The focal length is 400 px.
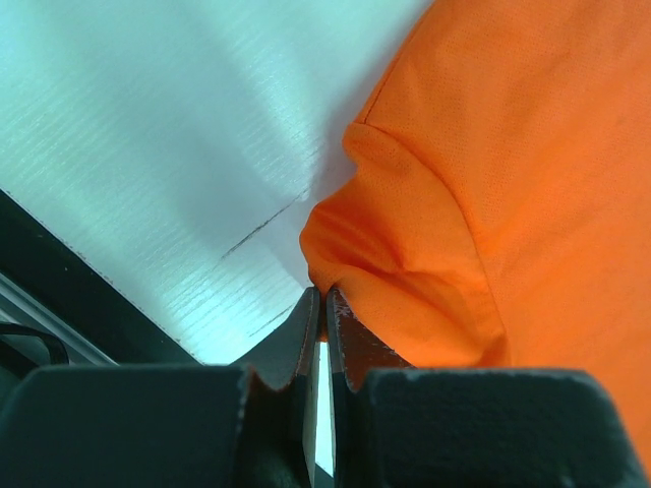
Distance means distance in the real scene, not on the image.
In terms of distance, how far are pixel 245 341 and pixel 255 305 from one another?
0.066 ft

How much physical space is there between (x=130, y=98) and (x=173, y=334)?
0.348 feet

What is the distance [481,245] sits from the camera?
18.7cm

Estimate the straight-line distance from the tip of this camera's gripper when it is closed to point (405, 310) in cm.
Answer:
4.3

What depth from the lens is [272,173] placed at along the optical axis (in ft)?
0.570

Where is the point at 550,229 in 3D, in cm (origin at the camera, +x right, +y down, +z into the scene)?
(11.4, -1.3, 19.8)

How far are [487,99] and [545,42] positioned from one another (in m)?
0.033

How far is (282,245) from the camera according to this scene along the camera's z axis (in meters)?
0.186

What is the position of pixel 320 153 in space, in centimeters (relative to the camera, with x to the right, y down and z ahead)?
(-0.1, -4.4, 17.4)

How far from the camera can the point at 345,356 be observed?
0.275 feet

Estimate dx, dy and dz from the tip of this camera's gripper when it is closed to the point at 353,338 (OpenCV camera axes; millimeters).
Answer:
(9, 3, -54)

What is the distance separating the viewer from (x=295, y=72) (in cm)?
16.1

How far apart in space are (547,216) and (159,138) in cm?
18.3

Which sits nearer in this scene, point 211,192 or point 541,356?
point 211,192

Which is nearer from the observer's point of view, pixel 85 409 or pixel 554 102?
pixel 85 409

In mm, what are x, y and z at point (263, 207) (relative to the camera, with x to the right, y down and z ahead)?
(-26, -21, 178)

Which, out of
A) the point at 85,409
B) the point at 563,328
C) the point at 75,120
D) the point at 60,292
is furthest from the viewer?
the point at 563,328

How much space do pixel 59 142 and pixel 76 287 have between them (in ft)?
0.208

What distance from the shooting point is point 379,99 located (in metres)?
0.164

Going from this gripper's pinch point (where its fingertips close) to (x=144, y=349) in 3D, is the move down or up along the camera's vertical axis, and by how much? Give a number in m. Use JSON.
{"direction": "down", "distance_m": 0.029}

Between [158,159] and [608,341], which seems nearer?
[158,159]

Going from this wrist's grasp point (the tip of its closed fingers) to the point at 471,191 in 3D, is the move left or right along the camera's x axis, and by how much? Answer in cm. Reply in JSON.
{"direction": "right", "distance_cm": 6.8}

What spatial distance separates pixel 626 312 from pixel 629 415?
0.267 feet

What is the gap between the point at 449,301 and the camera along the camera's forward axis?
0.607ft

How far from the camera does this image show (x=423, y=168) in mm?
169

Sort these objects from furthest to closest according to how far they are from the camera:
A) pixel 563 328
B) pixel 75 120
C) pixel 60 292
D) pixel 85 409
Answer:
pixel 563 328 → pixel 60 292 → pixel 75 120 → pixel 85 409

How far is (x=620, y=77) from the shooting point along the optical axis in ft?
0.584
